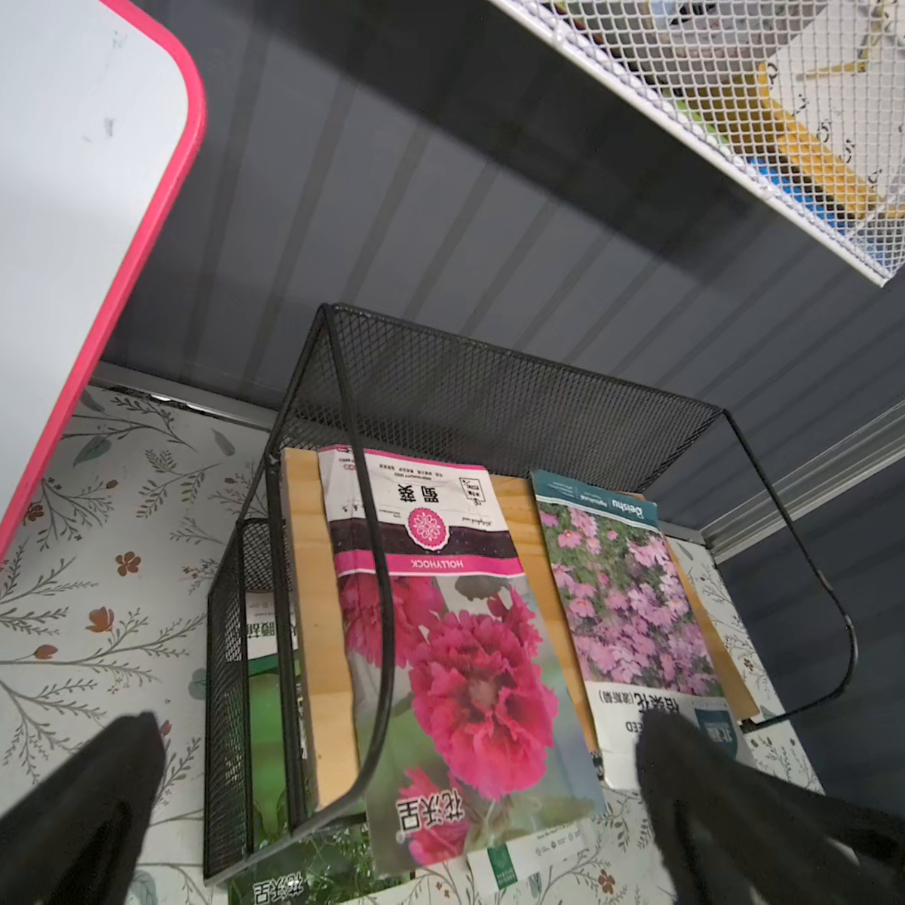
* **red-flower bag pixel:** (458, 673)
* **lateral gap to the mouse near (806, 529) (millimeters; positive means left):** Not in frame
